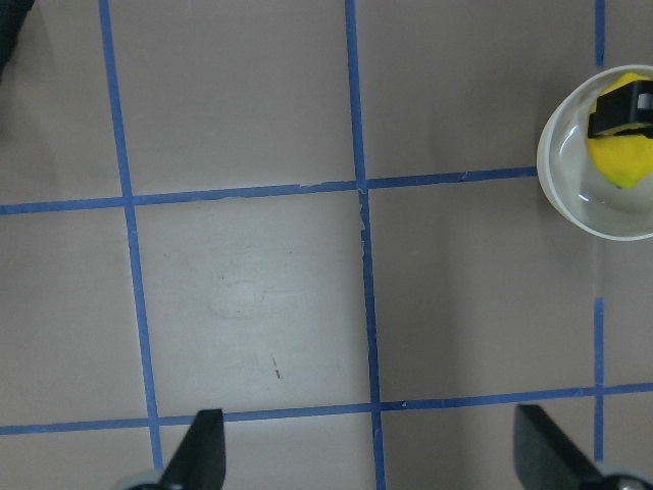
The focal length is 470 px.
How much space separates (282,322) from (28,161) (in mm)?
303

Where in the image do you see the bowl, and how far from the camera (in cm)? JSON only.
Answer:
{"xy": [571, 199], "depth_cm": 47.9}

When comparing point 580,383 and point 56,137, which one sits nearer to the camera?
point 56,137

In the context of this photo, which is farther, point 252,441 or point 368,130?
point 252,441

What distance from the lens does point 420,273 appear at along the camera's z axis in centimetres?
48.9

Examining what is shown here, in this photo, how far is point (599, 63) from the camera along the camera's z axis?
464 mm

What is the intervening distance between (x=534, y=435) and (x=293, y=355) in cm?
38.7

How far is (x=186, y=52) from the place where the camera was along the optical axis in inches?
18.17

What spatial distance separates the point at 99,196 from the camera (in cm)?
47.9

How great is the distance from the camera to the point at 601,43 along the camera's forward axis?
1.514 feet

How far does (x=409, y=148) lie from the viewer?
473mm

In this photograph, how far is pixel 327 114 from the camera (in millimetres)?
469

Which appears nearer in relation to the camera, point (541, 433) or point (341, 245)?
point (541, 433)

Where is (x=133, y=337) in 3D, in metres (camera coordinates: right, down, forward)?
(-0.206, 0.095, 0.497)

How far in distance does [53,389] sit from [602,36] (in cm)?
66.7

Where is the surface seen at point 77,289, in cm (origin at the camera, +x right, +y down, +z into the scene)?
(-26.1, 4.4, 49.0)

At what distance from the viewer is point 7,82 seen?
0.465m
